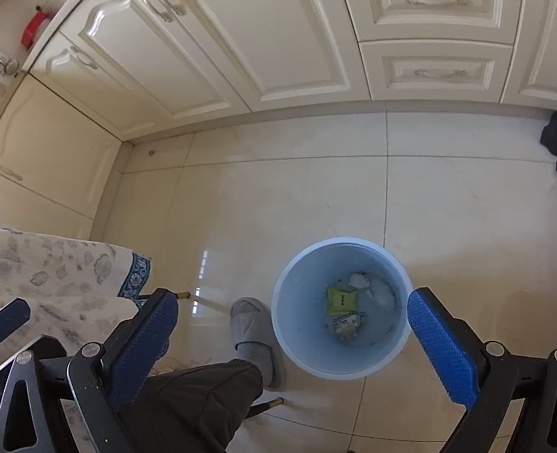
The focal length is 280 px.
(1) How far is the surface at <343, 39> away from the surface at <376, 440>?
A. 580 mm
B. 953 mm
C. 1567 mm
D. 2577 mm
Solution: B
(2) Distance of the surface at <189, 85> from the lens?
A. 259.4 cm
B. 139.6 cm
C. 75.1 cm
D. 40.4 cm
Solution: C
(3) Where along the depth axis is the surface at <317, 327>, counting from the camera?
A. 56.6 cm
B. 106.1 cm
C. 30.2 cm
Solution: A
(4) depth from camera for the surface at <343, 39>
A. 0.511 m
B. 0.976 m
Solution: A
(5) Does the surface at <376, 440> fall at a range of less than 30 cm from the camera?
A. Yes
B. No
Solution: B
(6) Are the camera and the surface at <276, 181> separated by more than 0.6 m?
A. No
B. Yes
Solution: B
